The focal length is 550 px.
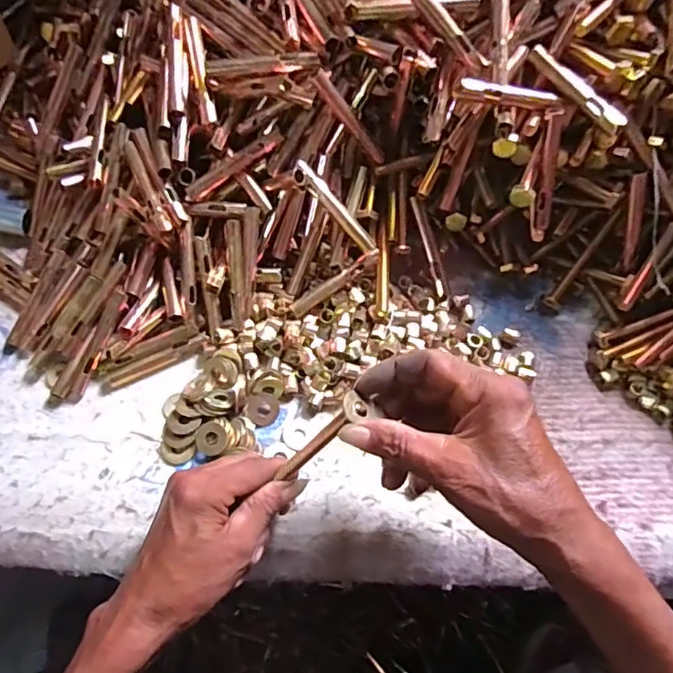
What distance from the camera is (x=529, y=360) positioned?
44.8cm

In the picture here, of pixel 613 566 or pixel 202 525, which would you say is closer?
pixel 613 566

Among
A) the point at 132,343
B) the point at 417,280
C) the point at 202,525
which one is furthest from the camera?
the point at 417,280

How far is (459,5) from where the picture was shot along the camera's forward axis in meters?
0.407

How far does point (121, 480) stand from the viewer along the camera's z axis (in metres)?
0.382

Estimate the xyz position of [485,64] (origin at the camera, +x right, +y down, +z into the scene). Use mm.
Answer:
(103, -187, 416)

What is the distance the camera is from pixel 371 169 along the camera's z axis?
45.3 centimetres

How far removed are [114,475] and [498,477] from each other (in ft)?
0.882

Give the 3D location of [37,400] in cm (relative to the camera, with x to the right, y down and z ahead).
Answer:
(-23.4, 5.1, 40.7)

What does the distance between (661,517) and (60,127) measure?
554mm

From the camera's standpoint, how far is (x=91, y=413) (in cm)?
40.5

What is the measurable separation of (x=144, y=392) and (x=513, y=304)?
31.4 cm

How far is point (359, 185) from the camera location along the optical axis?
0.455 m

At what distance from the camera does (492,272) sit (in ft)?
1.612

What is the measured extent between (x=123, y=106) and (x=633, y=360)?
17.53 inches

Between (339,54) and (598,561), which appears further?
(339,54)

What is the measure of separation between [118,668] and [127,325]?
0.239m

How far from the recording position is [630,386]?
1.450 ft

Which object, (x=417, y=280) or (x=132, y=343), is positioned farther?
(x=417, y=280)

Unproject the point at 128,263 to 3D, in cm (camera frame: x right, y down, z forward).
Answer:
(-17.0, -5.7, 44.2)

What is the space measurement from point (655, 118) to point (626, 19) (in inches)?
2.71

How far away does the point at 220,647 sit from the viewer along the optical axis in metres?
0.675

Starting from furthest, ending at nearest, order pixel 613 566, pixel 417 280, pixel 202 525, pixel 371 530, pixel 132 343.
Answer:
pixel 417 280, pixel 132 343, pixel 371 530, pixel 202 525, pixel 613 566
